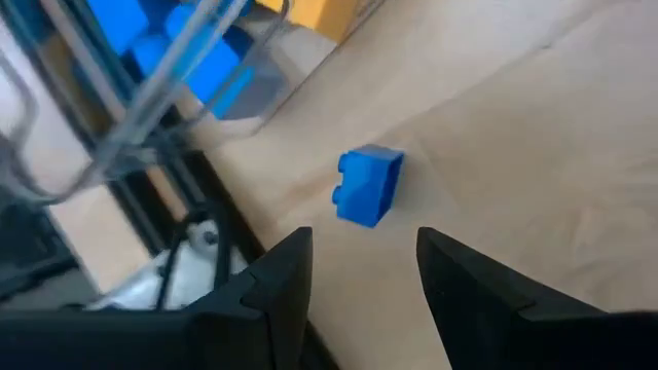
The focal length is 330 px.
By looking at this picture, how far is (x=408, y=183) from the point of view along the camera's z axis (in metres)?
0.17

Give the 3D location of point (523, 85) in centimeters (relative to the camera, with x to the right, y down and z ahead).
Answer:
(8.3, -4.4, 14.2)

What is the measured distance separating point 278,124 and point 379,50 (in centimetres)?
7.0

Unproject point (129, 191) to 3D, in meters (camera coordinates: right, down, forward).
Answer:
(-0.138, 0.002, 0.225)

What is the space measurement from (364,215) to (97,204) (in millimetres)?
246

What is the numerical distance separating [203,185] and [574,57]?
200 millimetres

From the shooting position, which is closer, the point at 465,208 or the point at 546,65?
the point at 546,65

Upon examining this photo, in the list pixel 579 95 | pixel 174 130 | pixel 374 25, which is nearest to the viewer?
pixel 579 95

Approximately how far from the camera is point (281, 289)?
68 mm

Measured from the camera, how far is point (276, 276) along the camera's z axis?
7.1cm

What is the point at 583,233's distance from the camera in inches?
5.73

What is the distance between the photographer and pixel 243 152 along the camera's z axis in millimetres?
209

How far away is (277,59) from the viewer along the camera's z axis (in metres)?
0.18

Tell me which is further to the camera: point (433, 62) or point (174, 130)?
point (174, 130)

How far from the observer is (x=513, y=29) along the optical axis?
5.46 inches

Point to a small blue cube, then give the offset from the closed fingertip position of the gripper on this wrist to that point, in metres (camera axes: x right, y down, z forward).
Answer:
(369,185), offset (0.007, -0.020, 0.040)

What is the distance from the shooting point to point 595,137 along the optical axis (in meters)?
0.14
